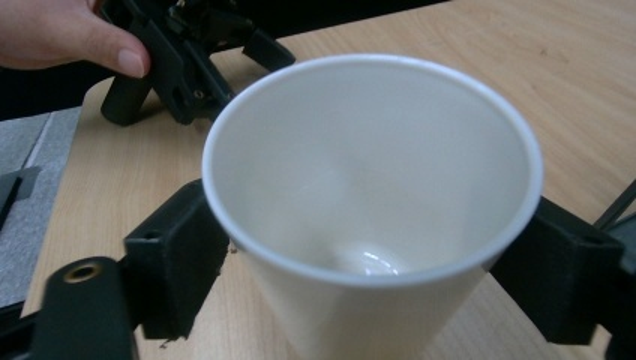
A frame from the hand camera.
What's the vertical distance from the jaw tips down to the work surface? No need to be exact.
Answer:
63mm
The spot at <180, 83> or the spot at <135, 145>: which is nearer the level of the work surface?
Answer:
The spot at <135, 145>
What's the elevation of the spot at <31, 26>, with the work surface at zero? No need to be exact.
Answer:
89mm
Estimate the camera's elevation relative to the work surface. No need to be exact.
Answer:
150mm
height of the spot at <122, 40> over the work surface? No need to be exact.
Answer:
81mm
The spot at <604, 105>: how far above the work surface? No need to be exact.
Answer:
0mm
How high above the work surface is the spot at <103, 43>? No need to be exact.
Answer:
81mm
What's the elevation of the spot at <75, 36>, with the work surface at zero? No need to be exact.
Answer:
84mm
